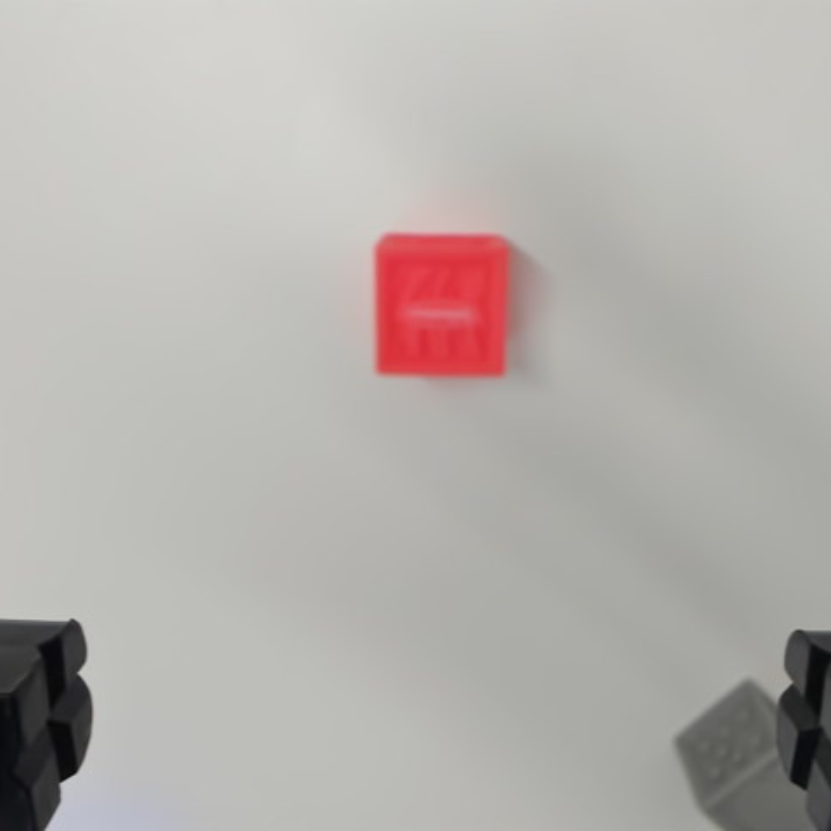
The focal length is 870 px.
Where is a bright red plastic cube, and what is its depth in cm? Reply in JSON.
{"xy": [442, 284], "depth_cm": 35.7}
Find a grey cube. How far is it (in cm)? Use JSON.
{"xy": [745, 792], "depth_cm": 42.1}
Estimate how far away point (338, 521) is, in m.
0.445
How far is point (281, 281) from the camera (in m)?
0.411
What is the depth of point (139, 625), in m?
0.461
